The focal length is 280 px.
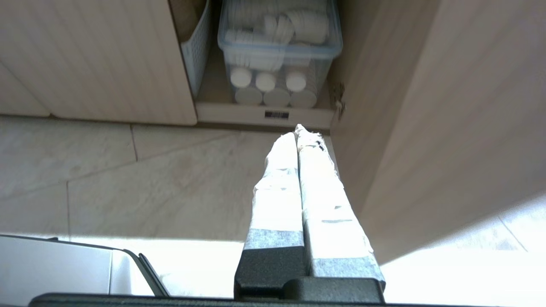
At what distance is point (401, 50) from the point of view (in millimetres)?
436

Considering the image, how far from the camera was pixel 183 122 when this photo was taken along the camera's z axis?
0.822 meters

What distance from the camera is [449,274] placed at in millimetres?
702

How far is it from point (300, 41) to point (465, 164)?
572 mm

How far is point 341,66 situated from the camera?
0.756m

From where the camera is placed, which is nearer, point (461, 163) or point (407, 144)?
point (461, 163)

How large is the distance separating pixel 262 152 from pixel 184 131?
0.851 ft

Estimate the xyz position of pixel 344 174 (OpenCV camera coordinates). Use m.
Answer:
(0.186, 0.051, 0.726)

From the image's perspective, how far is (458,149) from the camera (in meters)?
0.331

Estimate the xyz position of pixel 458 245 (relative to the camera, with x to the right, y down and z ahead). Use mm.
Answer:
(510, 249, 747)

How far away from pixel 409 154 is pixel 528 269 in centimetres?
63.7

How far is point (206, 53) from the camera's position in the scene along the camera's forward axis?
84.2 cm

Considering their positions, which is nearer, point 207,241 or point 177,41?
point 177,41

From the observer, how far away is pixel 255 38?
2.234 feet

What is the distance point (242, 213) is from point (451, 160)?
1.745 feet

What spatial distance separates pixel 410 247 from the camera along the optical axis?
444 millimetres

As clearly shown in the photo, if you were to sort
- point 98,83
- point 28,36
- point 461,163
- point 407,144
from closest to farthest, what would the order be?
point 461,163, point 407,144, point 28,36, point 98,83
